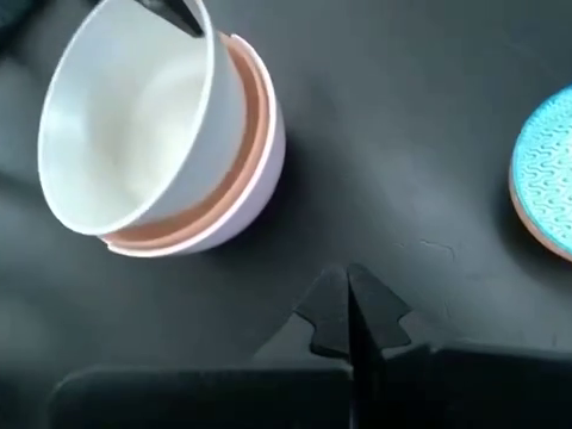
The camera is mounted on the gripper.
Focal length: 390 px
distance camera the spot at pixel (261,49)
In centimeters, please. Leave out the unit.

44

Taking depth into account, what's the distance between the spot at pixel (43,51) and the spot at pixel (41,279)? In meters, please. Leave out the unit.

0.35

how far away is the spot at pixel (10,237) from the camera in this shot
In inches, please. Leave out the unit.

19

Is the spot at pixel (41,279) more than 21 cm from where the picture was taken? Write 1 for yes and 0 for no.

1

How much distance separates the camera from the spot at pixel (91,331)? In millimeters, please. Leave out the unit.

402

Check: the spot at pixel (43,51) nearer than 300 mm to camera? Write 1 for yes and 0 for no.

0

